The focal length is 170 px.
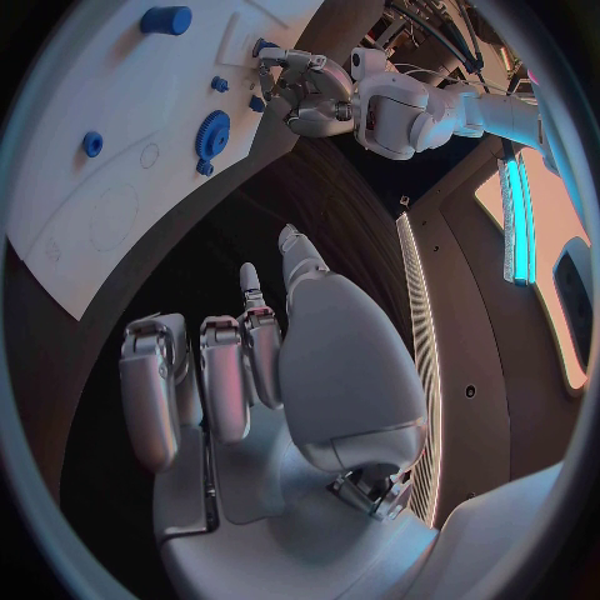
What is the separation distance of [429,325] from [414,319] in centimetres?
18.4

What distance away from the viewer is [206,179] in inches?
9.77

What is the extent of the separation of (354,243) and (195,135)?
124.7 centimetres

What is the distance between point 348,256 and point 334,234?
0.155 meters

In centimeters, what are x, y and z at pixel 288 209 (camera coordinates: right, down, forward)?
(-3.7, -38.6, 85.3)

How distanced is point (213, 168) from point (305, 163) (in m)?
1.299

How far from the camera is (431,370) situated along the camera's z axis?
1.120 metres

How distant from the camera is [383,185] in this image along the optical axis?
7.919 ft

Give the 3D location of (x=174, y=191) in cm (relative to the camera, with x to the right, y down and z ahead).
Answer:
(-17.3, -12.4, 18.6)

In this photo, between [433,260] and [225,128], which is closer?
[225,128]

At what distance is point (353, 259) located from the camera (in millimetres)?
1137

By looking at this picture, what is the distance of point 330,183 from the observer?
1.407m

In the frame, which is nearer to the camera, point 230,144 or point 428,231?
point 230,144

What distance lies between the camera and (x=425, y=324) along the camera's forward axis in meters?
1.385

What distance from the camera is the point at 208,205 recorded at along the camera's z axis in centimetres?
33.1

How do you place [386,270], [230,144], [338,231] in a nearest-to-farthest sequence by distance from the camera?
[230,144] < [338,231] < [386,270]

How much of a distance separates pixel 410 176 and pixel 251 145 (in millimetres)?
3100

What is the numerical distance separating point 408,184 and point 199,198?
326.1 cm

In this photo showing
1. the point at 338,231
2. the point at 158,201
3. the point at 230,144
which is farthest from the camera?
the point at 338,231

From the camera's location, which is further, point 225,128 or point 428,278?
point 428,278

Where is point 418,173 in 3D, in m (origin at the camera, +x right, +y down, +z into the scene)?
(2.079, -1.713, 2.097)

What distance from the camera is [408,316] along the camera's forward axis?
4.971 ft

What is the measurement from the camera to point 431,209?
1.955m
